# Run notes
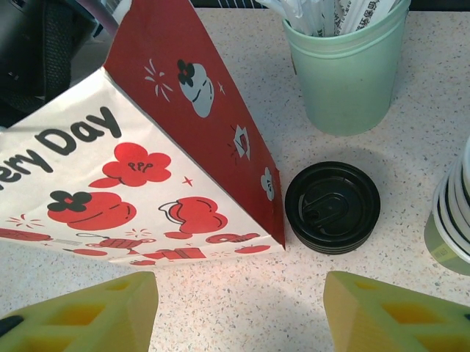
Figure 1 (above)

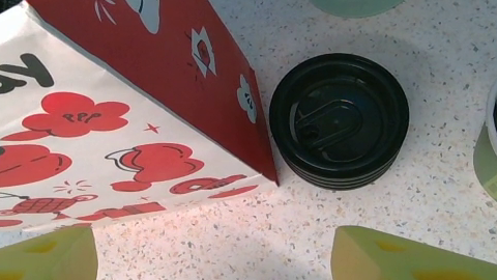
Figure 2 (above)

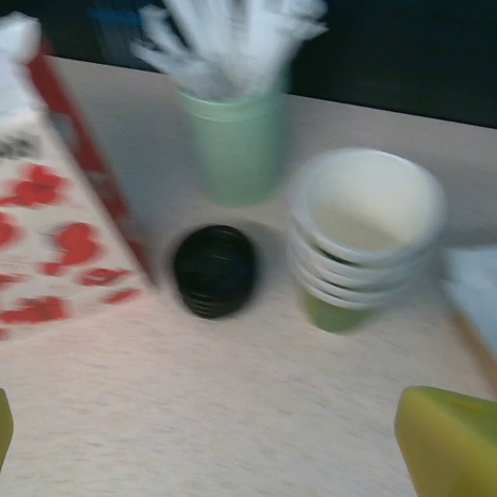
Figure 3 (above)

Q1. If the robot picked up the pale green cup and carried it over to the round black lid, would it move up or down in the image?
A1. down

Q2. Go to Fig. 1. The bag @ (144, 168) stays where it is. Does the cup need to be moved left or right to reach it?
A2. left

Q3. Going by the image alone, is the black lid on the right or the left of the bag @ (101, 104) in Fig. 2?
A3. right

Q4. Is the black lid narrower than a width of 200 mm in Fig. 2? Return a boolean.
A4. true

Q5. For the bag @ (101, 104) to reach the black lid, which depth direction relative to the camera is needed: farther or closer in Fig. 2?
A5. farther

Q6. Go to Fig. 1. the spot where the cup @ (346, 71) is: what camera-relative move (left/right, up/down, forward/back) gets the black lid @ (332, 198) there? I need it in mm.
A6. right by 2 mm, up by 120 mm and back by 36 mm

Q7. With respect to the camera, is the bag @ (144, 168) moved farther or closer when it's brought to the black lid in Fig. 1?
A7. farther

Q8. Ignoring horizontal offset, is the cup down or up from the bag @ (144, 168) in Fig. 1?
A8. up

